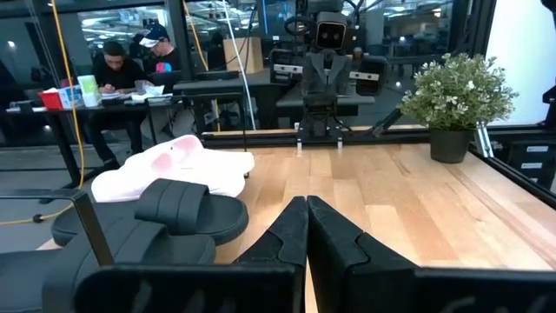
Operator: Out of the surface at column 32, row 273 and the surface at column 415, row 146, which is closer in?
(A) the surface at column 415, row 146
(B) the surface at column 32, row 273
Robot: B
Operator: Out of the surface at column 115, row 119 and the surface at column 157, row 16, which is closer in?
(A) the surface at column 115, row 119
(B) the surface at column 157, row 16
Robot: A
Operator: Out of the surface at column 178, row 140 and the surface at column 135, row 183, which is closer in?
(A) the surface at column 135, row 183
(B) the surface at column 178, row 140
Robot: A
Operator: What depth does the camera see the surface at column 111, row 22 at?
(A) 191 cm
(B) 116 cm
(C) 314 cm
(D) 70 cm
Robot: C
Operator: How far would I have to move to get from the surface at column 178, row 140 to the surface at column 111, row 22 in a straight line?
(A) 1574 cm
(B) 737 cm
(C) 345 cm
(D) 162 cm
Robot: C
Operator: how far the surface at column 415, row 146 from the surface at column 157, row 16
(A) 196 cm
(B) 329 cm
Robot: B
